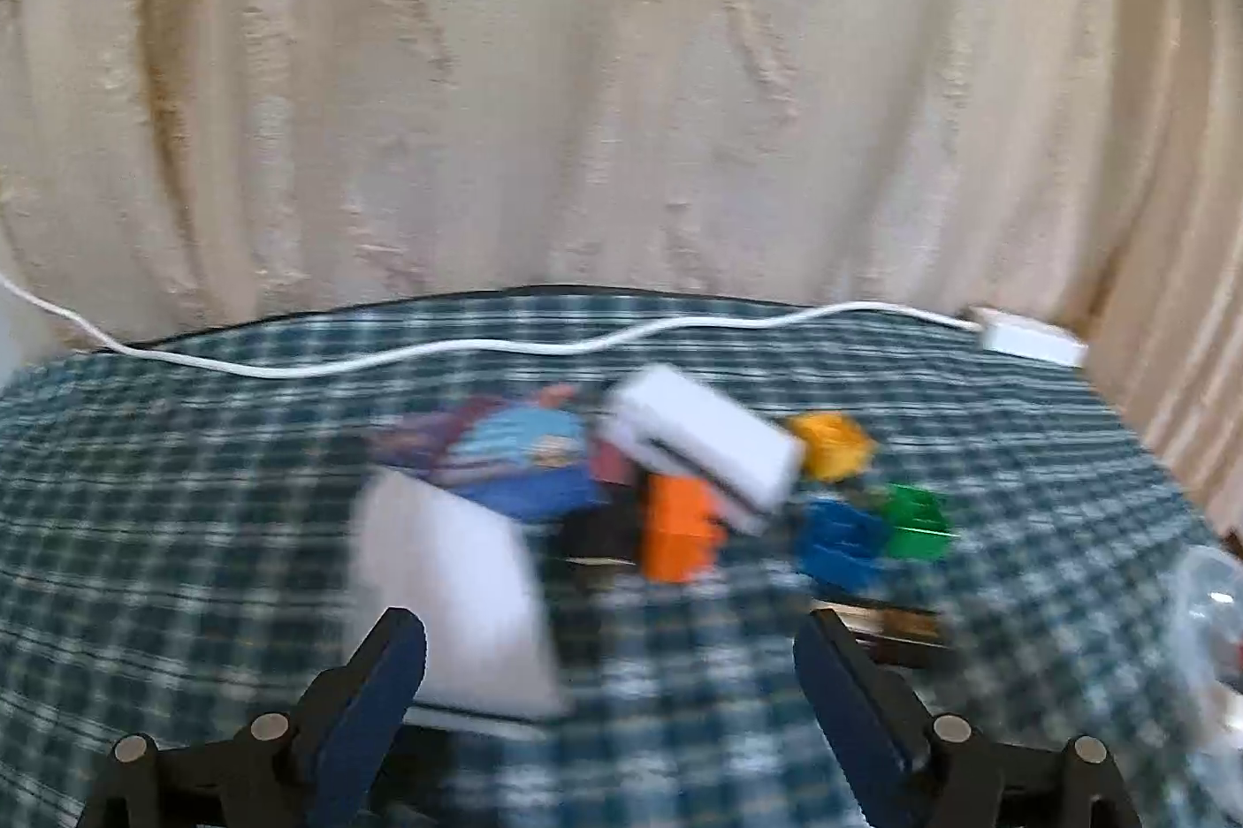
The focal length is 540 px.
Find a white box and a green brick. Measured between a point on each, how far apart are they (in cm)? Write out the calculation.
White box: pixel (705, 438), depth ≈ 23.3 cm
Green brick: pixel (915, 523), depth ≈ 22.3 cm
Gap in the image plane ≈ 10.9 cm
Depth gap = 23.3 − 22.3 = 1.0 cm
Straight-line distance = √(gap in the image plane² + depth gap²) = √(10.9² + 1.0²) = 10.9 cm
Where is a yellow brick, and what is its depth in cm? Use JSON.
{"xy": [833, 443], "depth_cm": 26.4}
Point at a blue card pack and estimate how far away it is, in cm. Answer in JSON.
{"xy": [519, 456], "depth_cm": 21.2}
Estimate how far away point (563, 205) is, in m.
0.350
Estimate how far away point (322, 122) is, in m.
0.277
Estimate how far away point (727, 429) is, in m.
0.243
